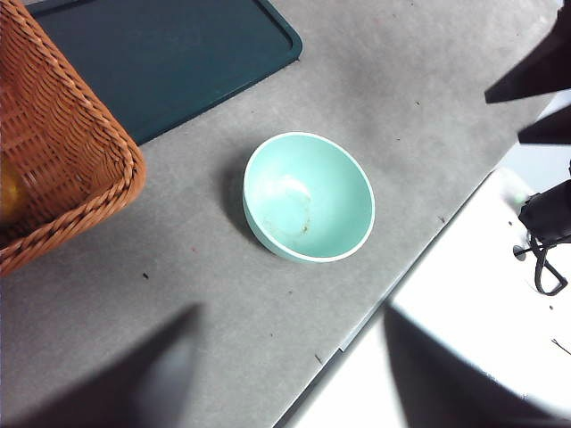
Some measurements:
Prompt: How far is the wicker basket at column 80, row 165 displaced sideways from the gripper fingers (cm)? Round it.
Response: Left: 17 centimetres

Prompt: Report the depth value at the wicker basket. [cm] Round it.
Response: Approx. 32 centimetres

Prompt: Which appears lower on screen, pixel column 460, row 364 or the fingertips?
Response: Pixel column 460, row 364

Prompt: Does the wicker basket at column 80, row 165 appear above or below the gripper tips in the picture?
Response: Above

